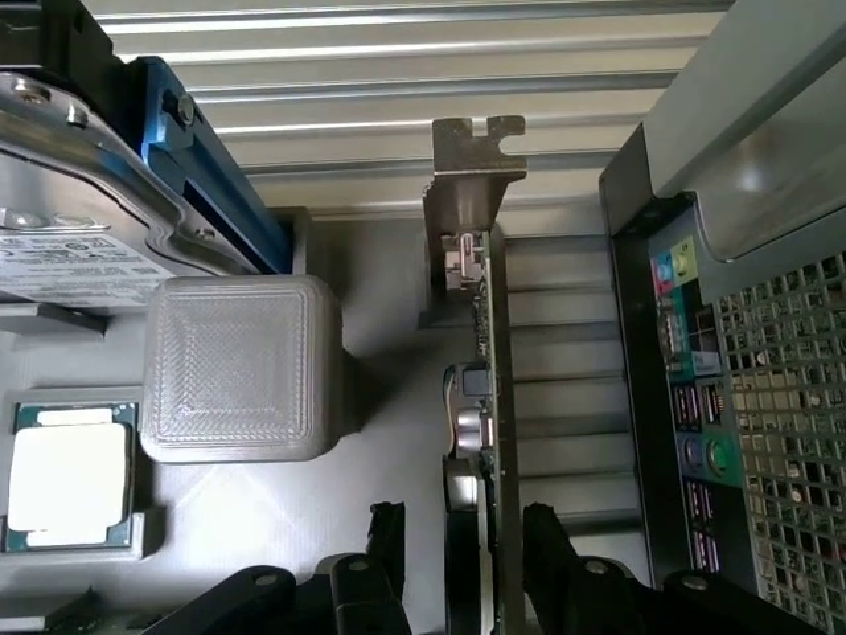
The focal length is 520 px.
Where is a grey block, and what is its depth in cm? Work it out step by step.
Location: (238, 368)
Endpoints: (241, 277), (241, 462)
Size in pixels = 462 - 277 = 185 px
Actual size ≈ 2.8 cm
Distance from the camera = focal length · actual size / size in pixels = 520 · 2.8 / 185 = 7.9 cm
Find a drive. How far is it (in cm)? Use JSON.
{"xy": [65, 225], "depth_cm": 11.9}
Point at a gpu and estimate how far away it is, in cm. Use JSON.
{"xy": [484, 398], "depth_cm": 14.6}
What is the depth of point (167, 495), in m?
0.21
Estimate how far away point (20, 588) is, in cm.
19.6
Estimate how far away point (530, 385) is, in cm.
22.2
